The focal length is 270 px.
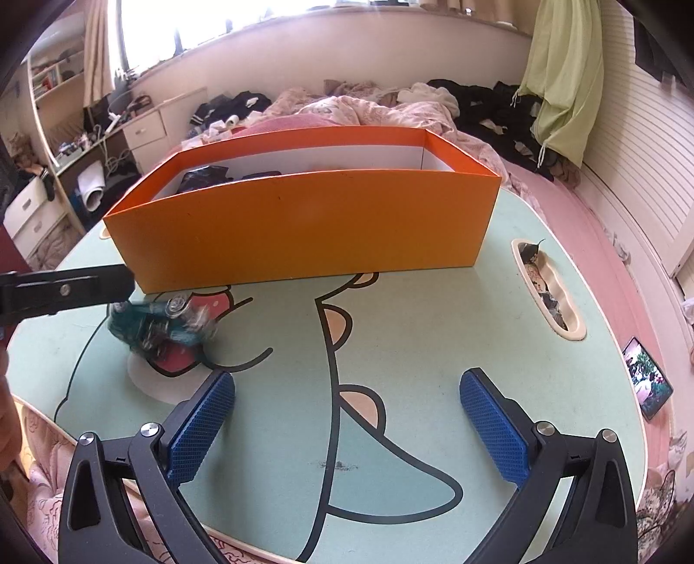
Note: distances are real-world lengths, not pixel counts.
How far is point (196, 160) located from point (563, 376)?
0.331 meters

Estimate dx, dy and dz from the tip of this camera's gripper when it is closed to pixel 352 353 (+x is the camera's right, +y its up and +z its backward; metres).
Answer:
(0.002, 0.008, -0.002)

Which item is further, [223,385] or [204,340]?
[204,340]

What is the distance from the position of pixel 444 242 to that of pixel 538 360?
0.092m

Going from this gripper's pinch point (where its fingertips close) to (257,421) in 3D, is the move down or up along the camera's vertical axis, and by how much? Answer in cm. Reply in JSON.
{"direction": "down", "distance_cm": 2.0}

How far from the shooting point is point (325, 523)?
7.6 cm

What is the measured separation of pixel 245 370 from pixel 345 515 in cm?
8.3

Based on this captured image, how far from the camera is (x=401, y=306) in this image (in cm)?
15.1

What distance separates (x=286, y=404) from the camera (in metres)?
0.113

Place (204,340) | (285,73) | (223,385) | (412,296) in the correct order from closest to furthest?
(223,385) < (204,340) < (412,296) < (285,73)

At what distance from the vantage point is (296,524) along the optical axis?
7.6cm

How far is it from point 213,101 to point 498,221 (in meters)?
1.595

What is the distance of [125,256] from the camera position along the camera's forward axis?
0.439ft

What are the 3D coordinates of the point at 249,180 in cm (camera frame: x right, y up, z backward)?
(-4.7, 5.6, -11.6)

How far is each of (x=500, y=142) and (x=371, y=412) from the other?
1099mm

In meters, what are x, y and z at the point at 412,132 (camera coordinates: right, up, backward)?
(0.060, 0.147, -0.206)

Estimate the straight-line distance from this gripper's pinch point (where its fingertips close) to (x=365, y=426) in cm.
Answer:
3.2

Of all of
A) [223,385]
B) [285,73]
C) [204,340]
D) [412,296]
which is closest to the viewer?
[223,385]

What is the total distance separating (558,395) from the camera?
0.343 ft

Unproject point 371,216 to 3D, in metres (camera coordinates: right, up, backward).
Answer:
(0.013, 0.042, -0.139)

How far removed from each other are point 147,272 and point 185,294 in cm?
3.4

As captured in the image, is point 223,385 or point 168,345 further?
point 168,345

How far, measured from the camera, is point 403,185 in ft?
0.411

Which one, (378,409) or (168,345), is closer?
(378,409)

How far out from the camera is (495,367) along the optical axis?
0.399 feet

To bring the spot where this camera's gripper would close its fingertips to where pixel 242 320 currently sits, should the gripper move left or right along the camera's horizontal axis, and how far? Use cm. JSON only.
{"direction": "left", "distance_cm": 6.1}

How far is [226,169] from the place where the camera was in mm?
205
